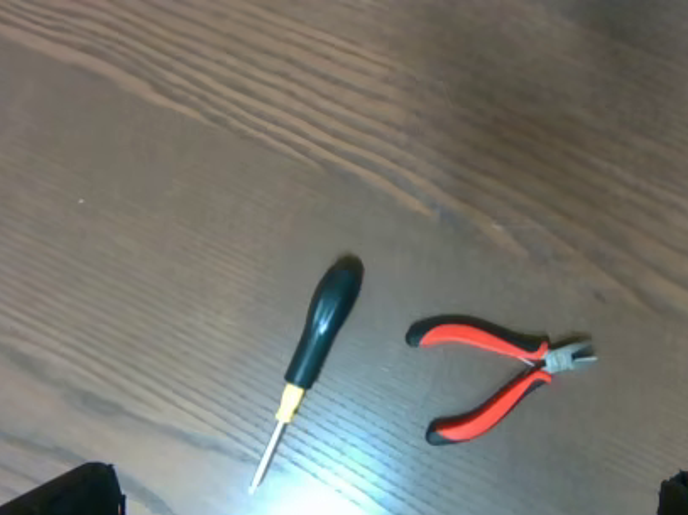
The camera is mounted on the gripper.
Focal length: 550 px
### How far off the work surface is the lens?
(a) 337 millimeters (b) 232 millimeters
(a)

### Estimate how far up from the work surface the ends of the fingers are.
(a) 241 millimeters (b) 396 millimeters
(a)

